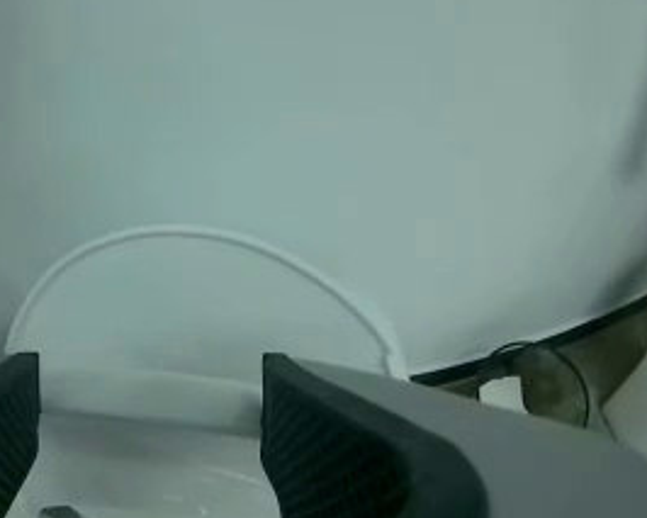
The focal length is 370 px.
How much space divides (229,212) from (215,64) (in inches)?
8.07

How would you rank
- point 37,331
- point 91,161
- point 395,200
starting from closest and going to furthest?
point 37,331
point 91,161
point 395,200

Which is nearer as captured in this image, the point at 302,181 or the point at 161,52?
the point at 161,52

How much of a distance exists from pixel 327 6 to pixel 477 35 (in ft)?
0.64

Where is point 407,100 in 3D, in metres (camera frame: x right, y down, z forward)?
(0.111, -0.183, 0.449)

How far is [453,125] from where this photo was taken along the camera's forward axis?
49.3cm

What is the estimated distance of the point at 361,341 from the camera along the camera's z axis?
0.26 metres

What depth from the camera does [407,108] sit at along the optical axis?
457 millimetres

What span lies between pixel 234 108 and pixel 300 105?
0.08m

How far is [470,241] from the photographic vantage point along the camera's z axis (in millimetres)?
661

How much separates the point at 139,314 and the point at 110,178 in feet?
0.91

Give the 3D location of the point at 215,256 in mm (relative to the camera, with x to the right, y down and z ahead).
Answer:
(-58, 0, 202)

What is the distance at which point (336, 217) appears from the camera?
1.788 feet

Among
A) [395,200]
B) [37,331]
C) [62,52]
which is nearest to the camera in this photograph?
[37,331]

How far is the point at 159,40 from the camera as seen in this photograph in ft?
1.01

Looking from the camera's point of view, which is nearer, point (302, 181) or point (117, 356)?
point (117, 356)

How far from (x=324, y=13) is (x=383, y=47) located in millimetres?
80

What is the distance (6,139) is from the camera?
1.039 feet

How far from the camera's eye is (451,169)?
542mm

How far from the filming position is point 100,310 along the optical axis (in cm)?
20.6

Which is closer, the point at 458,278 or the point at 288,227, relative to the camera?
the point at 288,227

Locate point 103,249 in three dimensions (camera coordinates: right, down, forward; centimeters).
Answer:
(-12.1, -0.1, 18.3)

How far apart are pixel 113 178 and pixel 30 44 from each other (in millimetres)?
198
